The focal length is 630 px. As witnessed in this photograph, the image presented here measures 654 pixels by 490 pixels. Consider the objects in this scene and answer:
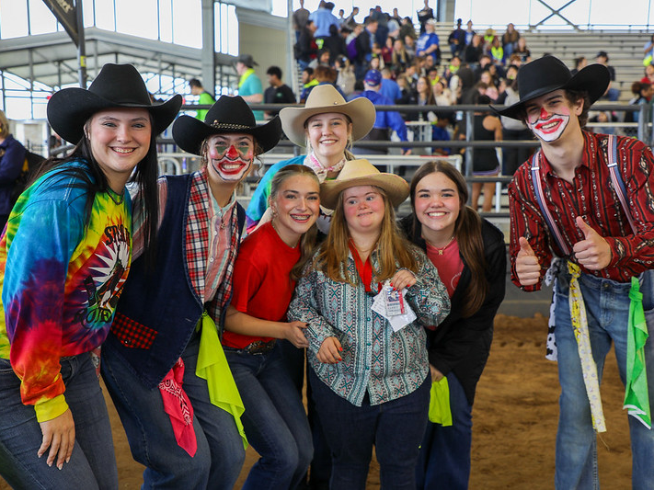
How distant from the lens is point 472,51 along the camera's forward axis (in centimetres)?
1575

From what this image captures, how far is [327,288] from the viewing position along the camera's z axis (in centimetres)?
276

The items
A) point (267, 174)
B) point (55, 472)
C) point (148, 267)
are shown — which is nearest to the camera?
point (55, 472)

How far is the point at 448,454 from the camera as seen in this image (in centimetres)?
310

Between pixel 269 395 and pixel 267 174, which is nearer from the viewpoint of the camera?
pixel 269 395

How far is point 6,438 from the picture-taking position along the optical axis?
6.49 ft

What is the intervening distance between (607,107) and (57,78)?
23638mm

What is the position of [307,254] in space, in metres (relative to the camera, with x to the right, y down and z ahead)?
(-0.09, 0.04, 2.92)

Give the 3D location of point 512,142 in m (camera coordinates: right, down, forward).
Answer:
(1.96, -1.09, 6.70)

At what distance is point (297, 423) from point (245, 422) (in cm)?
24

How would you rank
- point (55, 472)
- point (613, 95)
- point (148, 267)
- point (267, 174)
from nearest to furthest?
point (55, 472) → point (148, 267) → point (267, 174) → point (613, 95)

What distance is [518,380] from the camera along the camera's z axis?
5.18 meters

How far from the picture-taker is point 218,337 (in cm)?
271

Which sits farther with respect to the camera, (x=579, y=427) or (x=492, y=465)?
(x=492, y=465)

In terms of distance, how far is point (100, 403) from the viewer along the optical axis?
2.24m

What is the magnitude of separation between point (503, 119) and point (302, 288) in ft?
20.3

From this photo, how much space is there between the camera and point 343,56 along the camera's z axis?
1423 centimetres

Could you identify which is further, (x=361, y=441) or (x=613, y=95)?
(x=613, y=95)

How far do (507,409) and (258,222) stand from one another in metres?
2.46

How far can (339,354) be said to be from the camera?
265 centimetres

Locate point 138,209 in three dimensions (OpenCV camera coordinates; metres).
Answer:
(-0.72, -0.14, 2.43)

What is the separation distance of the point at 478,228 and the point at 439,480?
1.25 metres

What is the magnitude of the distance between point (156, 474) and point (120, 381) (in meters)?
0.39
